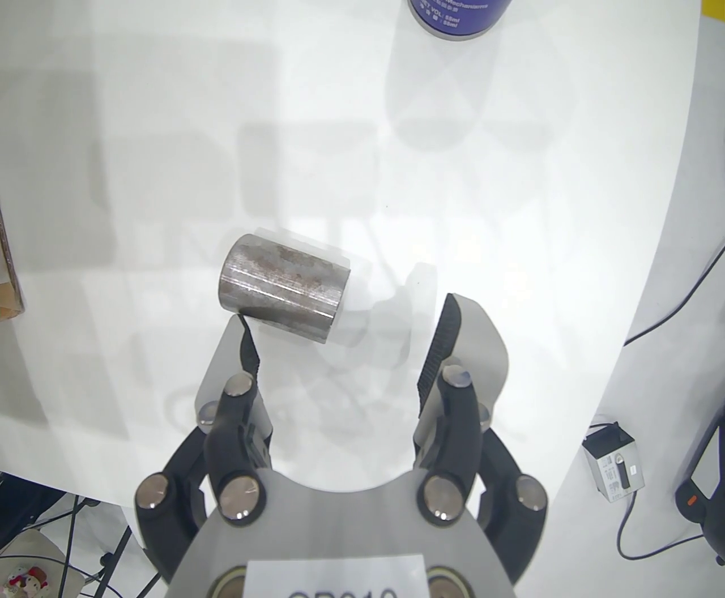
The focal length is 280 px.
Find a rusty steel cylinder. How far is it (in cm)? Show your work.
Position in the image: (282, 290)
Opposite edges: (223, 265), (338, 306)
Apparent size = √((338 − 223)² + (306 − 265)²) = 122 px
Actual size ≈ 5.2 cm
Depth = focal length × actual size ÷ apparent size = 280 × 5.2 ÷ 122 = 11.9 cm
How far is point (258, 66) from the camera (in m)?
0.118
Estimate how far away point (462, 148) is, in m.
0.122
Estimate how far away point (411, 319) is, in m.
0.148
